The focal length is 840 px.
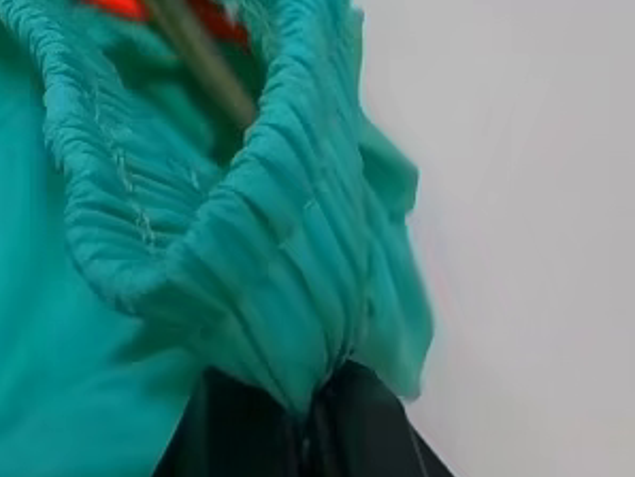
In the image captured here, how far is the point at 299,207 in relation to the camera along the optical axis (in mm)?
77

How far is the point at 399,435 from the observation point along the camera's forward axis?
0.241 ft

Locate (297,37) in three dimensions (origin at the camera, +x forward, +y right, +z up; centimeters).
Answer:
(9.0, -0.2, 2.1)

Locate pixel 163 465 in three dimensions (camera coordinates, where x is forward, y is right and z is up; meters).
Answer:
(0.068, -0.013, -0.019)

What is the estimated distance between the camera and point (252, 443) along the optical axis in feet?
0.227

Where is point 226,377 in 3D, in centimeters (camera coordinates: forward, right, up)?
(7.5, -0.8, -1.3)

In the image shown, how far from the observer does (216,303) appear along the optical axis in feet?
0.241

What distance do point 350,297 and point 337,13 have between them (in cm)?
3.3

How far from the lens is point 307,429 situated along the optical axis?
0.076 m

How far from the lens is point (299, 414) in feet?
0.251

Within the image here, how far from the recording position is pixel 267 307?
7.5 cm

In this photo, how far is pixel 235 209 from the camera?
0.241 feet

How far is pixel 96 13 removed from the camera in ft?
0.465
